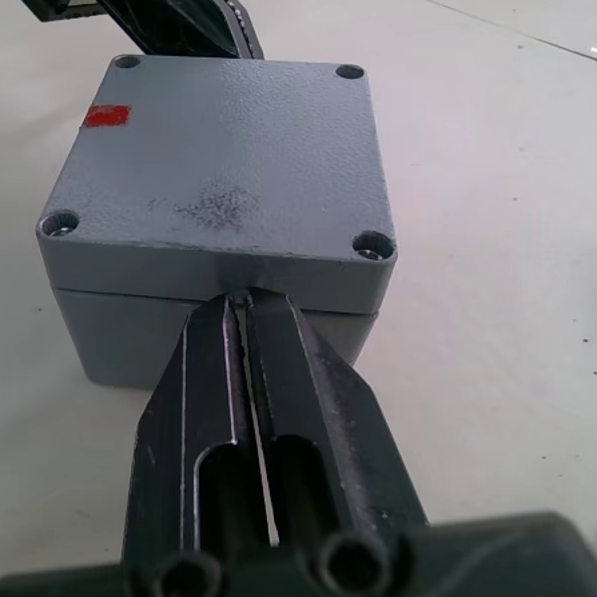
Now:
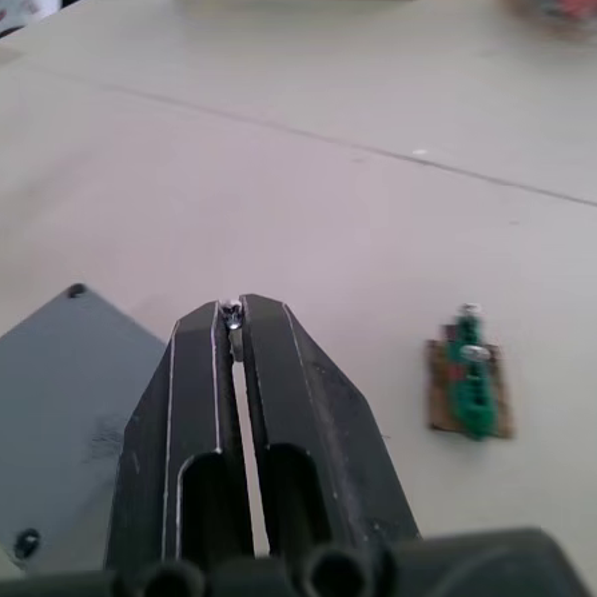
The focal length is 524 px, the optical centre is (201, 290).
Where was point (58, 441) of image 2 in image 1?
[315, 239]
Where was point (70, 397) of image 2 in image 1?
[318, 191]
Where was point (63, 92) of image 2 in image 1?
out of view
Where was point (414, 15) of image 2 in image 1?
out of view
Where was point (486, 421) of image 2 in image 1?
out of view
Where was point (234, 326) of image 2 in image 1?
on the gripper
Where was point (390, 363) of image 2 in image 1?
out of view
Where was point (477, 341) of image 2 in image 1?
out of view
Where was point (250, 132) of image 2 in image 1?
[404, 5]
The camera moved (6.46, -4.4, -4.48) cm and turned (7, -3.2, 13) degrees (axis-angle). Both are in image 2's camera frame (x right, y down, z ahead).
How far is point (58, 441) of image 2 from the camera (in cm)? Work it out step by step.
In image 1: (315, 239)
Lens distortion: small
Without the rotation = (315, 239) rotated by (-7, 3.2, -13) degrees = (338, 275)
Parallax in x = 338 - 58 = 280 px
Pixels from centre = 338 - 201 = 137 px
Depth = (focal length * move right - pixels from centre * move ahead) / parallax = (524 * 6.46 - 137 * (-4.48)) / 280 = (3385.04 - (-613.76)) / 280 = 3998.8 / 280 = 14.3 cm
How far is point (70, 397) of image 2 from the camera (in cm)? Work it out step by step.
In image 1: (318, 191)
Lens distortion: small
Without the rotation = (318, 191) rotated by (-7, 3.2, -13) degrees = (328, 228)
Parallax in x = 328 - 70 = 258 px
Pixels from centre = 328 - 201 = 127 px
Depth = (focal length * move right - pixels from centre * move ahead) / parallax = (524 * 6.46 - 127 * (-4.48)) / 258 = (3385.04 - (-568.96)) / 258 = 3954 / 258 = 15.3 cm
